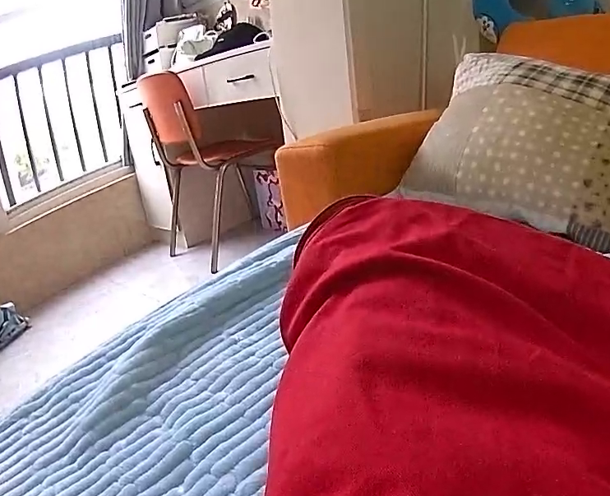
How much distance lies between the folded red garment at pixel (x=494, y=472) and the patterned pillow at pixel (x=543, y=143), point to point? Report lengths in inches. 26.3in
Please compute the straight-line distance between point (x=77, y=340) and the light blue bed at pixel (x=83, y=439). Report lengths in inches. 53.2in
Of the light blue bed at pixel (x=83, y=439) and the patterned pillow at pixel (x=543, y=143), which is a longer way from the camera? The patterned pillow
